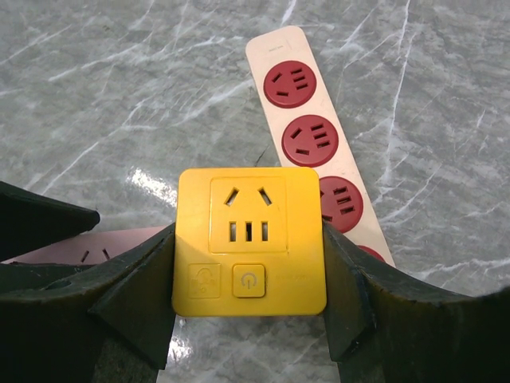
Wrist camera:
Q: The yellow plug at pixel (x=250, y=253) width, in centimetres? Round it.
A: 6 centimetres
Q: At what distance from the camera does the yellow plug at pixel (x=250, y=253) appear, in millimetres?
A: 119 millimetres
